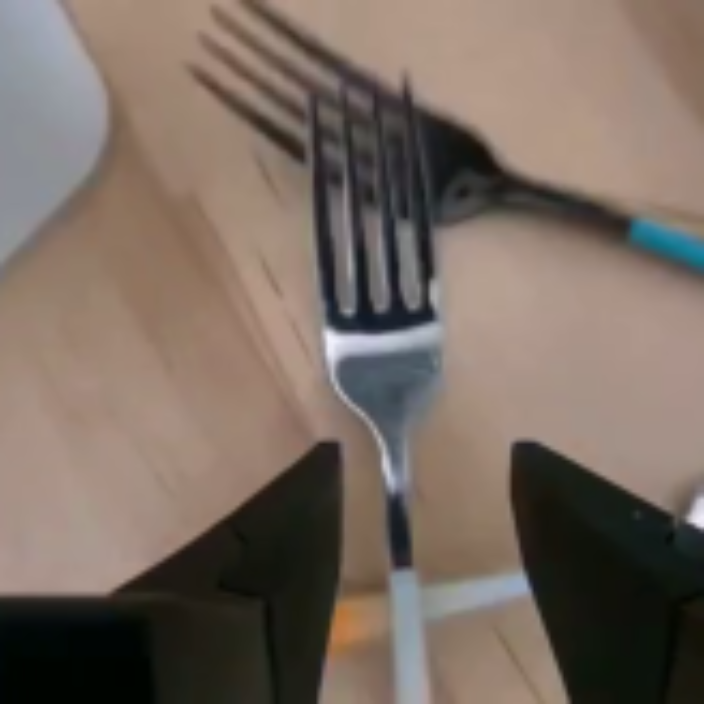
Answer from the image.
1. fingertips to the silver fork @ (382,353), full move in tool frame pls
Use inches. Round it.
Left 0 inches, up 0 inches and forward 1 inch.
